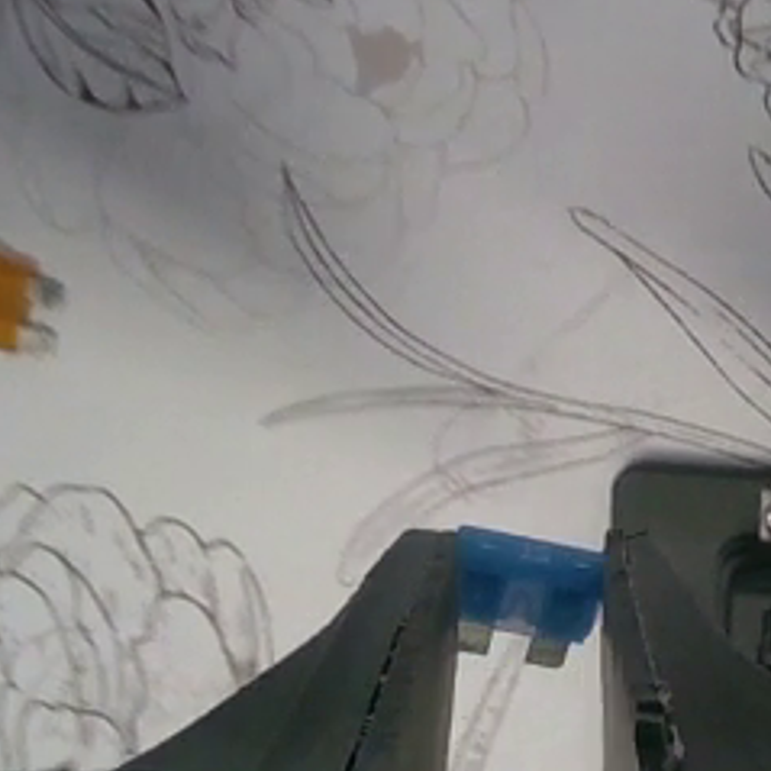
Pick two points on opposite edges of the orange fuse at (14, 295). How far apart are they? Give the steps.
True size ≈ 2.0 cm
Opposite edges: (3, 351), (23, 256)
Size in the image = √((23 − 3)² + (351 − 256)²) = 97 px
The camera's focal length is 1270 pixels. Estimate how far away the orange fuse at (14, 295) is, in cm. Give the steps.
Depth = focal length × true size ÷ size in the image = 1270 × 2.0 ÷ 97 = 26.2 cm
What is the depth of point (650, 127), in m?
0.22
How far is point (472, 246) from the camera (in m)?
0.23
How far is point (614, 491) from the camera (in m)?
0.22
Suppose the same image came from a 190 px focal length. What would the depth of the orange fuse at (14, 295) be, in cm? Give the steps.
Depth = focal length × true size ÷ size in the image = 190 × 2.0 ÷ 97 = 3.9 cm
